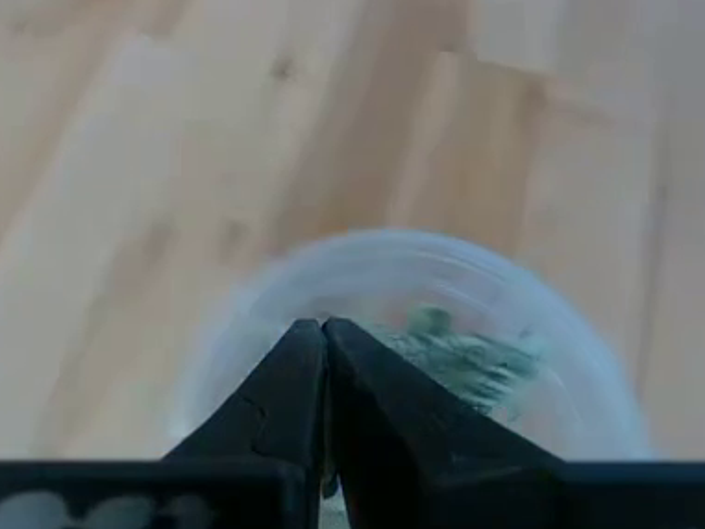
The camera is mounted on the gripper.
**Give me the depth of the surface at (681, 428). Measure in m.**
0.198 metres

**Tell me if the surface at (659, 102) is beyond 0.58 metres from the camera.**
No

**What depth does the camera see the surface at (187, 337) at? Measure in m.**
0.196 metres

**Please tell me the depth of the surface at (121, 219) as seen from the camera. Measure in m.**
0.210 metres

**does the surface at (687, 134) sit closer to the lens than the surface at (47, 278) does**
No

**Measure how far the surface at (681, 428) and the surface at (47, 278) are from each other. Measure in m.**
0.212 metres

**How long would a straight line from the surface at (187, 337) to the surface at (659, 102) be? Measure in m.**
0.200 metres

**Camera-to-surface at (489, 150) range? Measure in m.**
0.231 metres

